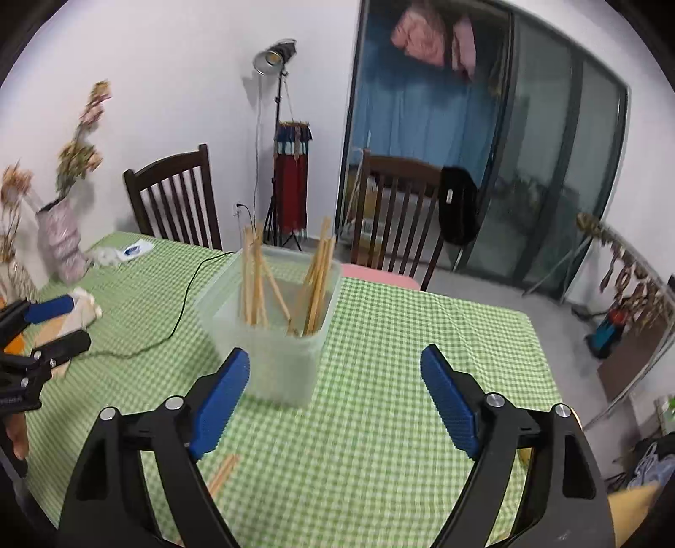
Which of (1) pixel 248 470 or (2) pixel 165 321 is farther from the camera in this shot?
(2) pixel 165 321

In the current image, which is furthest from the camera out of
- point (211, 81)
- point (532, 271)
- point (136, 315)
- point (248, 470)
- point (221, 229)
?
point (532, 271)

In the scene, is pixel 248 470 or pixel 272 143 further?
pixel 272 143

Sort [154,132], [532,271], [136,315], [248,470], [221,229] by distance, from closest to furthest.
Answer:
[248,470]
[136,315]
[154,132]
[221,229]
[532,271]

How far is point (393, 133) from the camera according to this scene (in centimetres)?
251.3

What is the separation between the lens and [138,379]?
1.042ft

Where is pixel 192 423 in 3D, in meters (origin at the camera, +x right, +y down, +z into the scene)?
(-0.045, 0.046, 0.064)

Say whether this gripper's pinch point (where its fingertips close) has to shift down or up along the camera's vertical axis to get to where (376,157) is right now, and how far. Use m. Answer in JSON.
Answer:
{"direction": "up", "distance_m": 0.501}

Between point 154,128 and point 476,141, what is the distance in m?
2.853

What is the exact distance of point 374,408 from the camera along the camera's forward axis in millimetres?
346

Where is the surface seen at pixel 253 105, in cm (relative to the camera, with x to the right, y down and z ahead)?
(-52.0, -111.4, 132.9)

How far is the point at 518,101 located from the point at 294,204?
184.1 centimetres

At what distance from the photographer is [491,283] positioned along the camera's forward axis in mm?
1995

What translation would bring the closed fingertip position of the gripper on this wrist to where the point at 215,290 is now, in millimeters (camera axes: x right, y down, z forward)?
(-143, -23, 157)

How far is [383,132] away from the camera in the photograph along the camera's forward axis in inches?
99.71

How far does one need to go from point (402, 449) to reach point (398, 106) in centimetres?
297.8

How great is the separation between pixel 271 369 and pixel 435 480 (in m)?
0.270

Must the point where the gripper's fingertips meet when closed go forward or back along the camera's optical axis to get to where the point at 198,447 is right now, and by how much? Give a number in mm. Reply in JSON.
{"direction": "back", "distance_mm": 69}

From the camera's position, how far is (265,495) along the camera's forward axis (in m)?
0.226

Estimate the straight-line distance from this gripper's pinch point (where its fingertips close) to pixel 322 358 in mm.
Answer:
299

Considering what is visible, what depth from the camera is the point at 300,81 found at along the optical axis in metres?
1.288

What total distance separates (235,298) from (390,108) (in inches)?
112.26

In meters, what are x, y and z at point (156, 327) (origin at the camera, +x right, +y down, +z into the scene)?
(-0.347, 0.093, 0.412)

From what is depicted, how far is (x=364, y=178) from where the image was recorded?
0.964 m

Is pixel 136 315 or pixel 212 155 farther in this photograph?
pixel 212 155

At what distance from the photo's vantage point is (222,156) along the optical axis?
127.6 centimetres

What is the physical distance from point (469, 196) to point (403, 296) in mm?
575
